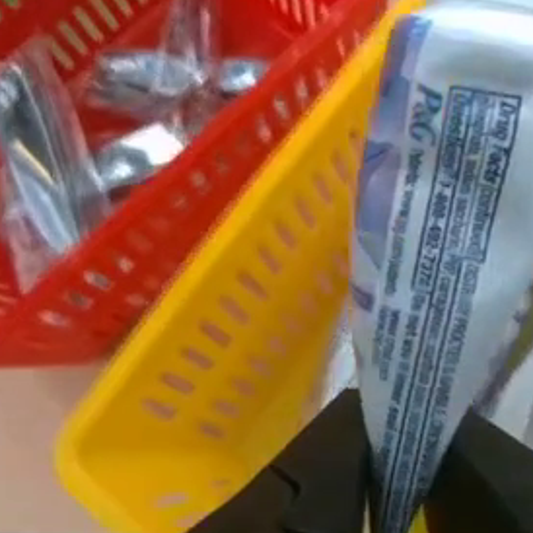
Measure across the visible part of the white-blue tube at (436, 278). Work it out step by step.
Physical span: about 2.3 cm
Edges: (352, 261), (529, 298)
Apparent span = sqrt((529 - 352)^2 + (298 - 261)^2) = 181 px
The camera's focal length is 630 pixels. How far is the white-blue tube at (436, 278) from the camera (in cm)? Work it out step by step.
Distance from the camera = focal length * physical span / apparent span = 630 * 2.3 / 181 = 8.0 cm
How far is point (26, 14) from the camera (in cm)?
19.8
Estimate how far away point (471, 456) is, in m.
0.079
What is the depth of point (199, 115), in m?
0.206
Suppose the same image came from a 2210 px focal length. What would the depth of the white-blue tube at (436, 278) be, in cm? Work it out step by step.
Distance from the camera = focal length * physical span / apparent span = 2210 * 2.3 / 181 = 28.1 cm
